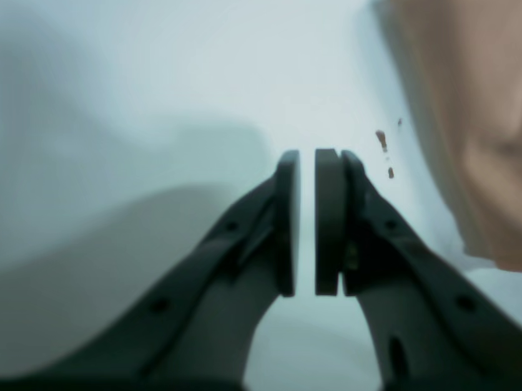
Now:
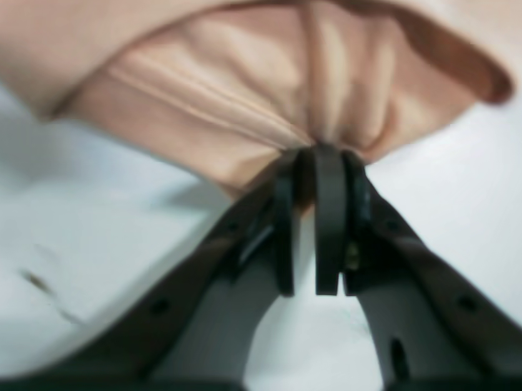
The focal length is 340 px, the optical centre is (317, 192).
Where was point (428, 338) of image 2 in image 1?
on the gripper
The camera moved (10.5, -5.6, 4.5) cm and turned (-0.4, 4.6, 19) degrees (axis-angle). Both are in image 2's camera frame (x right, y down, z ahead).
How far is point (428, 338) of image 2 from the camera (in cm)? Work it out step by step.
In image 1: it moves with the camera, so can't triangulate
Depth ≈ 6.3 cm
